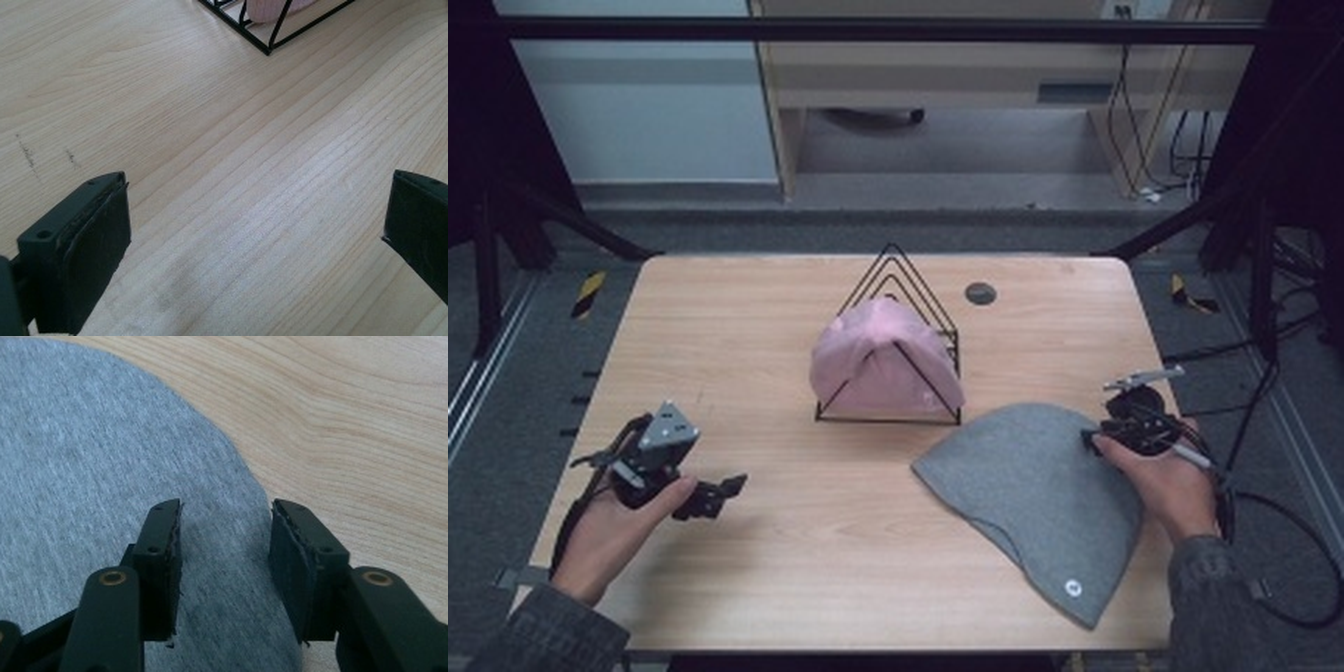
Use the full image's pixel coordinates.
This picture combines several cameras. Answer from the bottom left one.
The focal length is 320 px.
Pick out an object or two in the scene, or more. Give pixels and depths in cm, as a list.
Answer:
- grey beanie (36, 498): 11.1 cm

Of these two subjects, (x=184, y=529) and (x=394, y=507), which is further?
(x=394, y=507)

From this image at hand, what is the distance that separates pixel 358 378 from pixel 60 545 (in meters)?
0.135

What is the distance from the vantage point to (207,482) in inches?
3.84

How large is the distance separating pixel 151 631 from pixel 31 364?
118mm

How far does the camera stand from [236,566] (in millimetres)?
89

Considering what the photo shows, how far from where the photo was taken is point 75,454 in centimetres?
11.6

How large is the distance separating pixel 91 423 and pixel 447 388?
14.5cm

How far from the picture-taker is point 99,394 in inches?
4.85

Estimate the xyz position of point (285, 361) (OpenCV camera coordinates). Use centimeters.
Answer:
(2.6, -6.1, 13.9)

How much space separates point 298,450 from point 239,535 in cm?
5.2

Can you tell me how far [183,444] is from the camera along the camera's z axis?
110 millimetres

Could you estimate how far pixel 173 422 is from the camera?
121 mm

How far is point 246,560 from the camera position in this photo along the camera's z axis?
90 millimetres

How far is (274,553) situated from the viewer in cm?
8.8

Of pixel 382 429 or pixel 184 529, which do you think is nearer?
pixel 184 529

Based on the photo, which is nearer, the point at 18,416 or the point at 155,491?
the point at 155,491

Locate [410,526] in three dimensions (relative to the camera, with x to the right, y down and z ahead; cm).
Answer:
(6.7, 0.8, 12.0)
